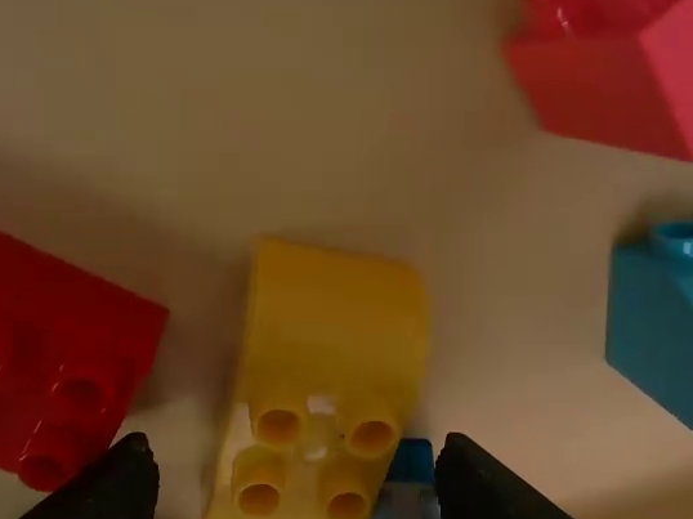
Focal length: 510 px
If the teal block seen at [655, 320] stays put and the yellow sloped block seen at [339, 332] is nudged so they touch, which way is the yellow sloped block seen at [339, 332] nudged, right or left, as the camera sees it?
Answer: Right
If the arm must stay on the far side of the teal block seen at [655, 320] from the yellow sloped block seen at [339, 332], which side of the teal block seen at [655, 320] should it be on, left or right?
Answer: Right
